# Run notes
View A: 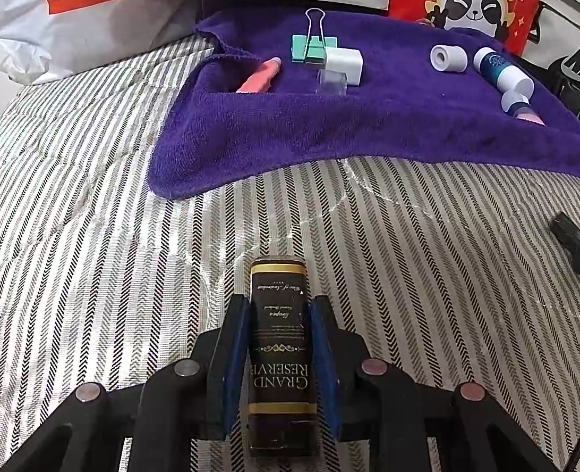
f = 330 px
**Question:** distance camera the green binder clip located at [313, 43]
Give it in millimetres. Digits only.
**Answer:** 255

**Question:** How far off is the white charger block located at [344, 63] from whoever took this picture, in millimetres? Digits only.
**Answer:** 221

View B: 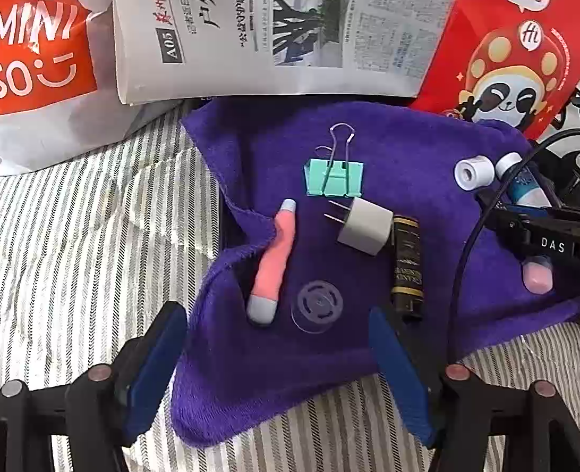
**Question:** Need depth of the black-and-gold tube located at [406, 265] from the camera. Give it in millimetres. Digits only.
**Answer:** 210

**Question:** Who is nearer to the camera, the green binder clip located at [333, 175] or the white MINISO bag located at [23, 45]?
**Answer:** white MINISO bag

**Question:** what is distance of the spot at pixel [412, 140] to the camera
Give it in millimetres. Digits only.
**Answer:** 284

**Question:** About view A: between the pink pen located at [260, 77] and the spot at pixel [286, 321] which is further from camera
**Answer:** pink pen located at [260, 77]

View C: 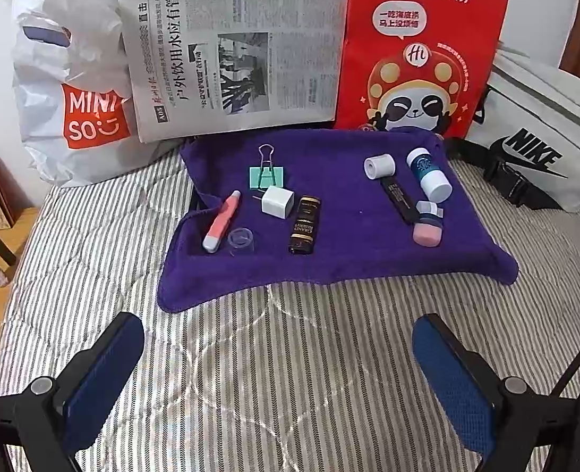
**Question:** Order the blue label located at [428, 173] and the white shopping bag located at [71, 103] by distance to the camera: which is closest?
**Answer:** white shopping bag

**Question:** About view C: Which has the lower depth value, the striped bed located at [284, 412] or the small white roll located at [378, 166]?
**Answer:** striped bed

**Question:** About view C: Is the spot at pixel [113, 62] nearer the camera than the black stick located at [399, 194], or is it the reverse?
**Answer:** spot at pixel [113, 62]

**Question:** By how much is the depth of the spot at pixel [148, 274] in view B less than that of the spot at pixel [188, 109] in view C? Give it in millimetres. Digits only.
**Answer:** 146

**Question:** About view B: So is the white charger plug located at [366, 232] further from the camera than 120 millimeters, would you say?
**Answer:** yes

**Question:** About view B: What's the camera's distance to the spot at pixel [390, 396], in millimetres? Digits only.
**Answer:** 177

